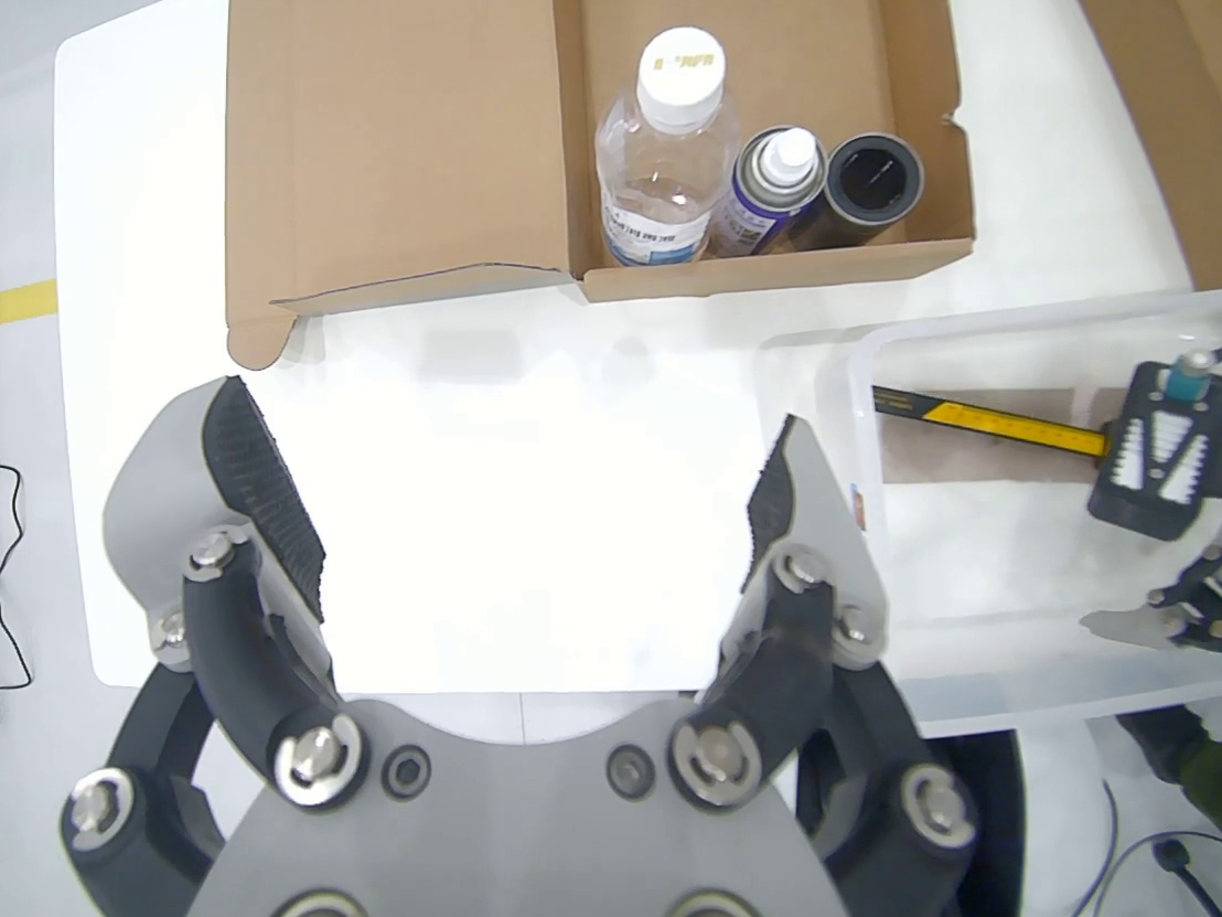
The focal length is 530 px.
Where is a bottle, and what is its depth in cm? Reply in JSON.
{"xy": [670, 138], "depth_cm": 20.6}
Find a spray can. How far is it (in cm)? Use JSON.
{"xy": [778, 174], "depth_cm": 24.7}
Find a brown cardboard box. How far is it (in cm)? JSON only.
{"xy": [429, 44], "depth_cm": 34.1}
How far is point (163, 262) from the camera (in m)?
0.433
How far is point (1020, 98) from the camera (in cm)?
32.0
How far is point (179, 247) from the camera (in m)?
0.431
